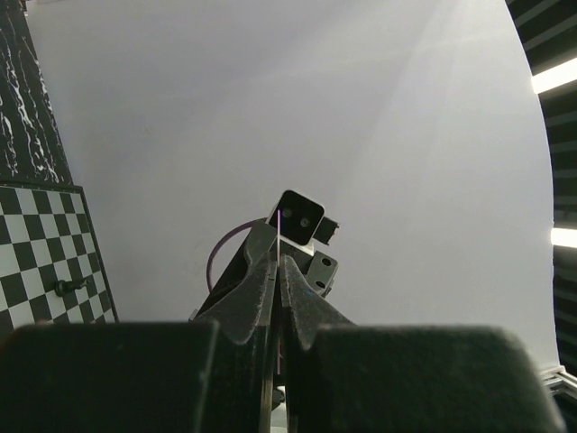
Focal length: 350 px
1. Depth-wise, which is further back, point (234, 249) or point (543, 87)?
Point (543, 87)
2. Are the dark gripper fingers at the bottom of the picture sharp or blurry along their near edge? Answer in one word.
Blurry
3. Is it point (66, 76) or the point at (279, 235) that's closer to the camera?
The point at (279, 235)
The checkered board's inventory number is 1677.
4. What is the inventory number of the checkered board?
It is 1677.
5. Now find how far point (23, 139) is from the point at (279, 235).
48.7 cm
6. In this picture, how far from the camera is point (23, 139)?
53.8 cm
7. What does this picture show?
A dark gripper points toward a black mechanical device in front of a large pale surface, with a black and white checkered board and a dark marbled surface on the left.
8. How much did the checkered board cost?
I can't tell the board's price from a photo.
